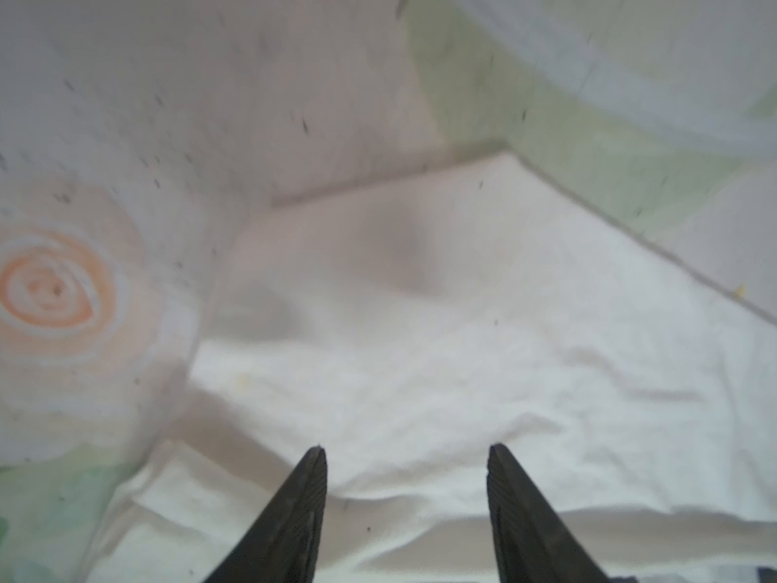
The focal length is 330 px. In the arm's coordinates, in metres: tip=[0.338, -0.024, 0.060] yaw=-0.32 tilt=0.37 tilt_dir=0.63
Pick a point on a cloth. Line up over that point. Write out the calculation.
Cloth: at (438, 314)
Where the gripper would land: (381, 388)
Gap right in the image ≈ 0.024 m
Gap up in the image ≈ 0.029 m
Image right, in the arm's axes = (cos(yaw), sin(yaw)) = (cos(-0.32), sin(-0.32)) = (0.949, -0.315)
Image up, in the arm's axes = (-sin(yaw), cos(yaw)) = (0.315, 0.949)
Move = gap right × image right + gap up × image up = 0.024 × (0.949, -0.315) + 0.029 × (0.315, 0.949) = (0.032, 0.020) m
Target = tip + move = (0.338, -0.024) + (0.032, 0.020) = (0.370, -0.004) m
Distance to move = √(0.032² + 0.020²) = 0.038 m
Already lined up (within 0.02 m)? 0.038 ≥ 0.02, so no
